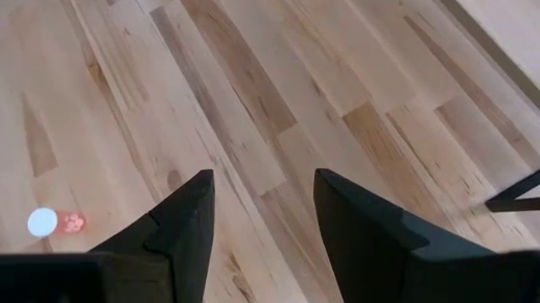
Is the white cap seen at column 41, row 224 more than 10 mm wide, edge to edge? Answer: Yes.
